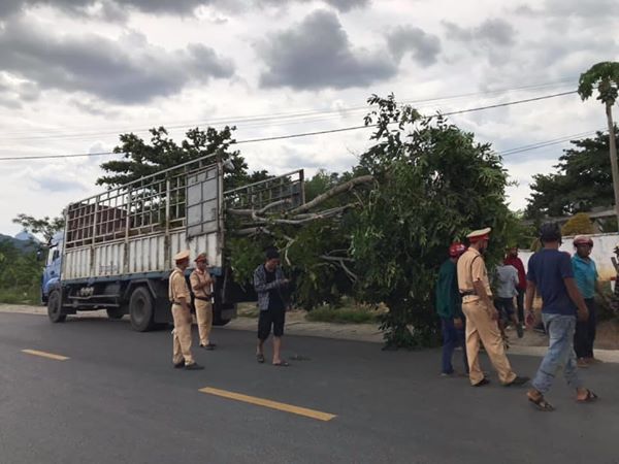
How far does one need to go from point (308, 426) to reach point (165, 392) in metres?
2.01

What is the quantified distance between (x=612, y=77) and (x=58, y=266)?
18.7 metres

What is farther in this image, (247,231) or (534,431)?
(247,231)

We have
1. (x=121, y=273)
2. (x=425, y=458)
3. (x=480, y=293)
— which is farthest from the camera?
(x=121, y=273)

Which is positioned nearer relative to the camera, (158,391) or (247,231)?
(158,391)

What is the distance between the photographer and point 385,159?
27.6 feet

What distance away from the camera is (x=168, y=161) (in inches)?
1040

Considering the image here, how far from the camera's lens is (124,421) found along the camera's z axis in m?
4.84

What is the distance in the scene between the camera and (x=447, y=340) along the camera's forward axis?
6.50 metres

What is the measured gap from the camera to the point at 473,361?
5859 mm

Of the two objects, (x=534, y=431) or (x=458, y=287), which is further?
(x=458, y=287)

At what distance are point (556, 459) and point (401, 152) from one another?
17.8 feet

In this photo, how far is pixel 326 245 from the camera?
9.12 m

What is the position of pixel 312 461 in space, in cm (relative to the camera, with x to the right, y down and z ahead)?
(2, 158, 381)

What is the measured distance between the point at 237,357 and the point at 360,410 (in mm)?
3500

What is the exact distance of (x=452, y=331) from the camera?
6445mm

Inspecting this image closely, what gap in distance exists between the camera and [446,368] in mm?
6492

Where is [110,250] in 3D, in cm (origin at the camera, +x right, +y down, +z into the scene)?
(-468, 43, 1310)

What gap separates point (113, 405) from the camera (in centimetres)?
538

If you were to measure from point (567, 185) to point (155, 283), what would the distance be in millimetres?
27518

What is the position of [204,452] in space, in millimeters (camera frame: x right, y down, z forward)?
(-762, 1603, 4043)

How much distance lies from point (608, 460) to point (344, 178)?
6.31m

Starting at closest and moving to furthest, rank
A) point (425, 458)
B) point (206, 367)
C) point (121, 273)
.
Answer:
point (425, 458) < point (206, 367) < point (121, 273)
